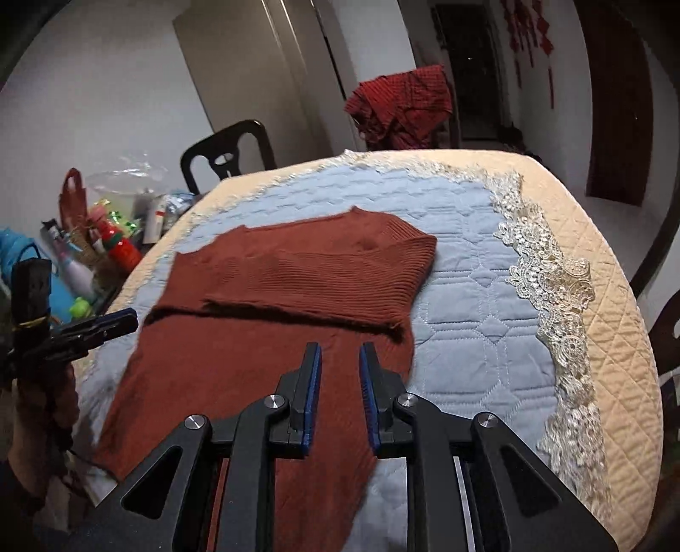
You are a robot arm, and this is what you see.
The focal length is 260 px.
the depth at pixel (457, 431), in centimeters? roughly 6.4 centimeters
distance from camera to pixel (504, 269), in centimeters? roughly 20.2 centimeters
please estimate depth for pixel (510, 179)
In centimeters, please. roughly 31.1 centimeters
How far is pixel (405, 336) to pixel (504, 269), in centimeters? roughly 12.0 centimeters
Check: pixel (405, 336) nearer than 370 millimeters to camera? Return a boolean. true
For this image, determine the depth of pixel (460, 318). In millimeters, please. roughly 183 millimeters
